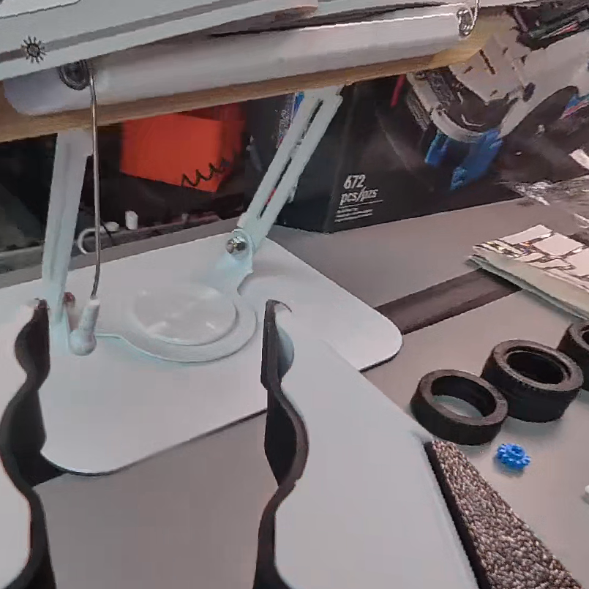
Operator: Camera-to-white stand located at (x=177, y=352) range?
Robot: 317 mm.
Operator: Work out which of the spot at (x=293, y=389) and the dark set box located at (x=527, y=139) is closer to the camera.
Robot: The spot at (x=293, y=389).
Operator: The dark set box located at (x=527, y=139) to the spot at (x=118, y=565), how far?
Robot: 473 mm.
